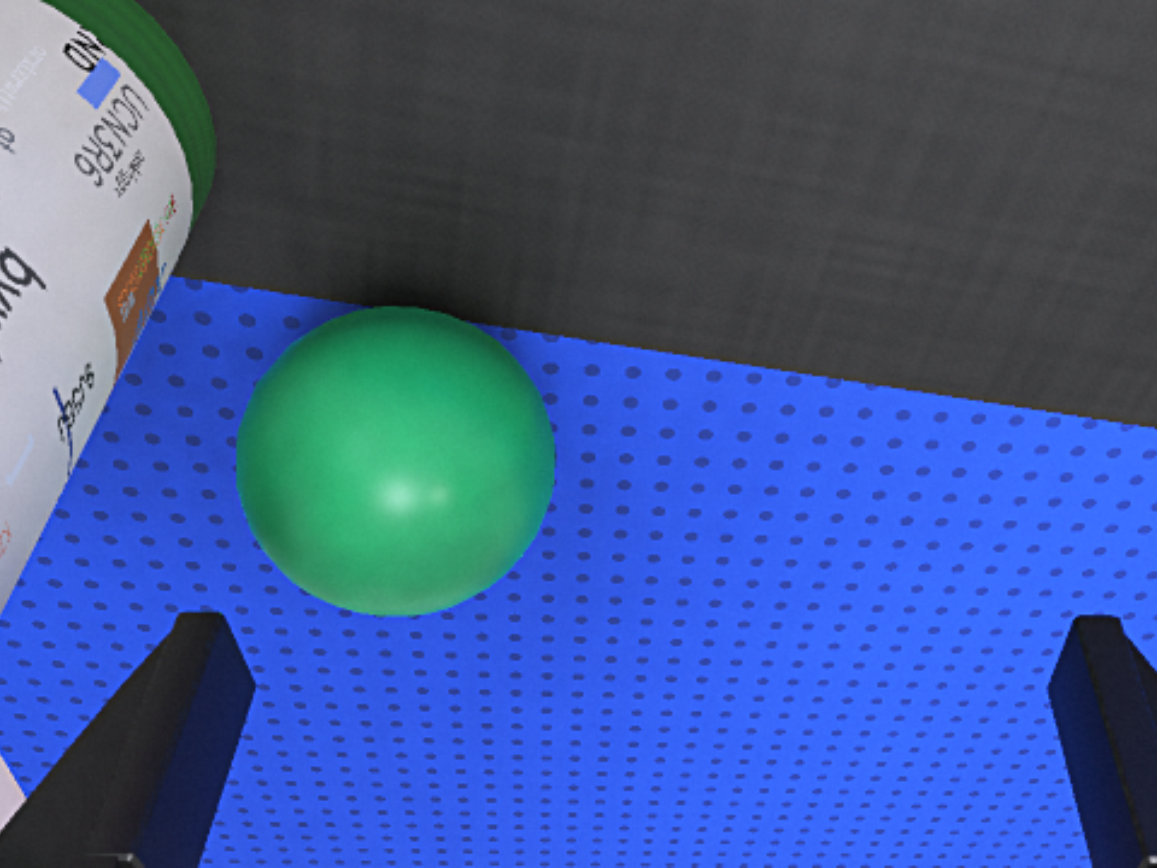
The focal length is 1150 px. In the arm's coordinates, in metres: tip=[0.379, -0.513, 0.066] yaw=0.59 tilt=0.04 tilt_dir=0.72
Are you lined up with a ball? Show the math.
Ball: pixel (396, 461)
Spot straight below the gripper: (647, 236)
Gap right in the image ≈ -0.040 m
Gap up in the image ≈ -0.009 m
Image right, in the arm's axes = (cos(yaw), sin(yaw)) = (cos(0.59), sin(0.59)) = (0.831, 0.556)
Image up, in the arm's axes = (-sin(yaw), cos(yaw)) = (-0.556, 0.831)
Move = gap right × image right + gap up × image up = -0.040 × (0.831, 0.556) + (-0.009) × (-0.556, 0.831) = (-0.028, -0.030) m
Goal = tip + move = (0.379, -0.513) + (-0.028, -0.030) = (0.351, -0.543) m
Length of the move = √((-0.028)² + (-0.030)²) = 0.041 m
Lined up (within 0.02 m)? 0.041 ≥ 0.02, so no
